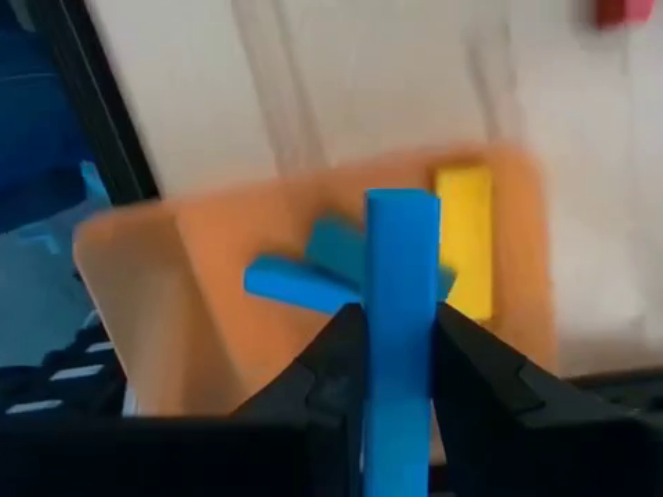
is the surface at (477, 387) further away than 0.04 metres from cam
Yes
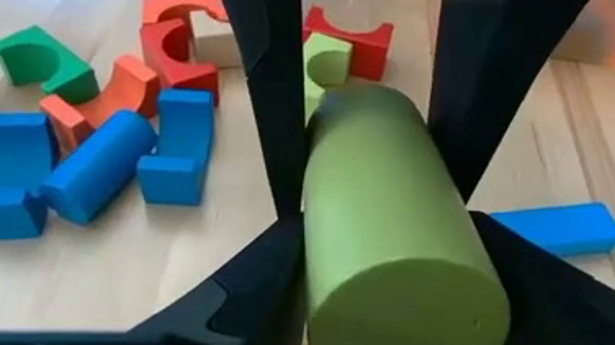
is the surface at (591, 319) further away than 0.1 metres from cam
No
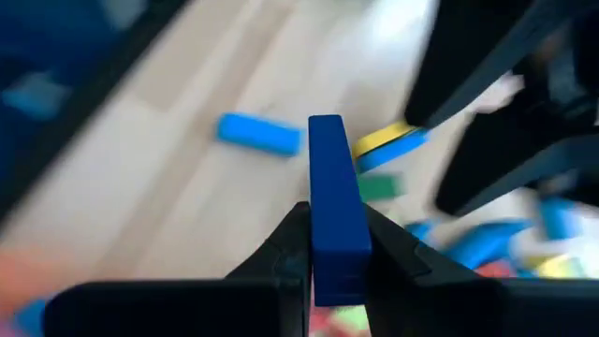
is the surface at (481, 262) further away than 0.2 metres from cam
Yes
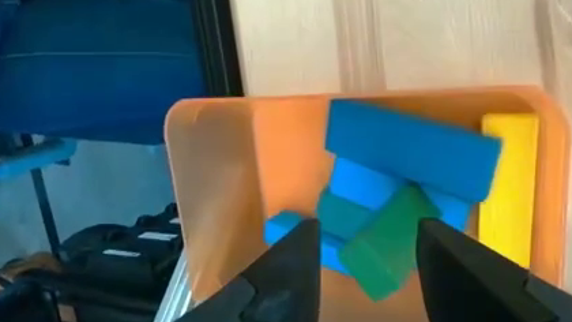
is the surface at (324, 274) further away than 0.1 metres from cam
Yes
